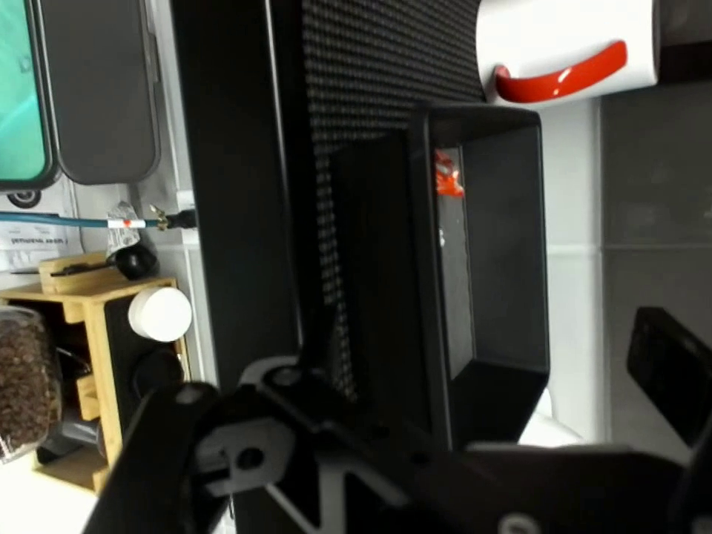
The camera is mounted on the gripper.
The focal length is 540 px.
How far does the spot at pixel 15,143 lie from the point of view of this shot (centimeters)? 59.4 cm, roughly.
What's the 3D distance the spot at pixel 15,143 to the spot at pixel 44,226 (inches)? approx 8.2 in
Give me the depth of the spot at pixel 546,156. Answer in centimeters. The camera is 46.5 cm from the spot at pixel 546,156.
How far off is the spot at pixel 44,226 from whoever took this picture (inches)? Somewhere near 30.5 in.
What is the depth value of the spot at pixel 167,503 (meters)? It's 0.082 m away.
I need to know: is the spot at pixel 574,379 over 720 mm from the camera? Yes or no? No
